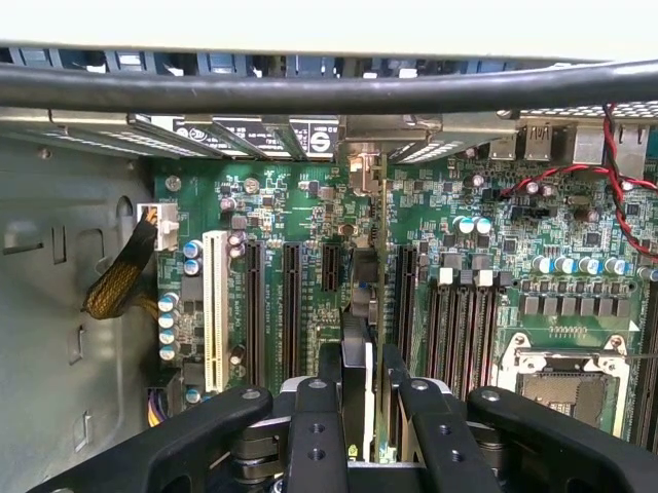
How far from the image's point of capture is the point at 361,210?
0.22 metres

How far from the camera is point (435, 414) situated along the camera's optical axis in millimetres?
92

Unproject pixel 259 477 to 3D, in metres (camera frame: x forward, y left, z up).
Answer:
(0.097, 0.017, -0.054)

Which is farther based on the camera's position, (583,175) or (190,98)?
(583,175)

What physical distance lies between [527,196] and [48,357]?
0.760ft

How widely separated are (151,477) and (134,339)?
0.16 metres

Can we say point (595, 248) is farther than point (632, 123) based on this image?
Yes

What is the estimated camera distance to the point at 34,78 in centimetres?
6.9

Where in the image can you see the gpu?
[357,375]

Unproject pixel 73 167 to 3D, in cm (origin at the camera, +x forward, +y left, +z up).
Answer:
(15.8, 10.1, 3.3)

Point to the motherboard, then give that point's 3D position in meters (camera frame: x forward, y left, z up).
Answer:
(452, 196), at (0.217, -0.067, 0.029)

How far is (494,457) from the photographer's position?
97mm

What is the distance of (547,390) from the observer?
22.9 centimetres

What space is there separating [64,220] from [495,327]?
0.696 feet

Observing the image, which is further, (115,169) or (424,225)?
(424,225)

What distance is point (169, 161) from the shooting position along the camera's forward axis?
0.21 m

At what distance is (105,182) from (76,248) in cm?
3.6

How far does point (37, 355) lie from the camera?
142 millimetres

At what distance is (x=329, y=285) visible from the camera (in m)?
0.22
